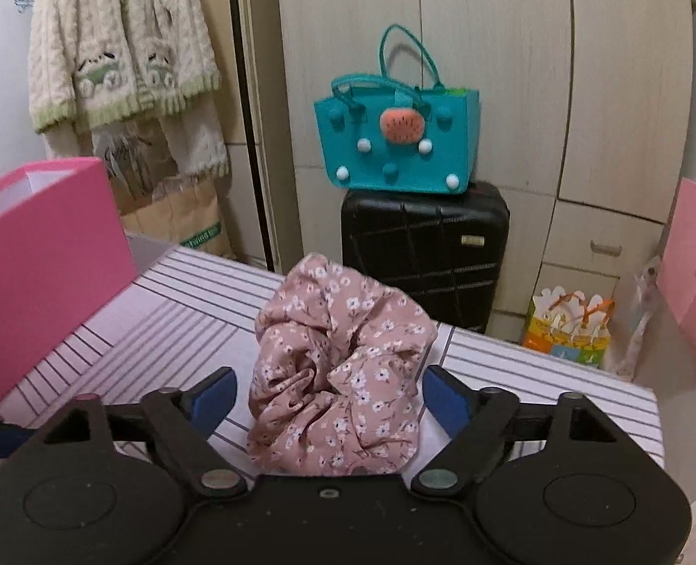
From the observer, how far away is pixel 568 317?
0.869 meters

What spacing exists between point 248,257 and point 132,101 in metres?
0.766

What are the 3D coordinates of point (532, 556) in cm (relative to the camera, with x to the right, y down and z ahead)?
(2.6, 3.7, 3.5)

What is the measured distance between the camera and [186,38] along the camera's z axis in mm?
792

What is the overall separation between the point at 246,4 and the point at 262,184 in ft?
1.998

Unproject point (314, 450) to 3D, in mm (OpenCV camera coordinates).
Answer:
(-13, 68, 138)

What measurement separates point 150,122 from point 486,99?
42.58 inches

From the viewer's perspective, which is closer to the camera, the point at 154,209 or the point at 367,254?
the point at 367,254

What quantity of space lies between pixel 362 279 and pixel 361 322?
22mm

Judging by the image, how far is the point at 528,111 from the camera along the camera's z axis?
0.706 m

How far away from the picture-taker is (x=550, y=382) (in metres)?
0.187

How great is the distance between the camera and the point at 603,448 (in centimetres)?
5.6

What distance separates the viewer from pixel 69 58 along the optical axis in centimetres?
56.5

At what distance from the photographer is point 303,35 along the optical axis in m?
0.754

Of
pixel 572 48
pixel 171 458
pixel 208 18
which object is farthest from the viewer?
pixel 208 18

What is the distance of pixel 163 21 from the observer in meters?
0.747

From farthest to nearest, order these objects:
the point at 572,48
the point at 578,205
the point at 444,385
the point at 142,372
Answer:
the point at 578,205 > the point at 572,48 > the point at 142,372 > the point at 444,385

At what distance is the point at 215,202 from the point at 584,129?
107.8cm

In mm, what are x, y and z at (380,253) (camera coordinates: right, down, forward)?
(69, -61, 774)

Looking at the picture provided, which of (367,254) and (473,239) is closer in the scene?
(473,239)

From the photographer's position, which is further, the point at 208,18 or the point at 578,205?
the point at 208,18

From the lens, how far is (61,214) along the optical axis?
0.196 m

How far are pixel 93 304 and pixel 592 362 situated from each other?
1093 millimetres
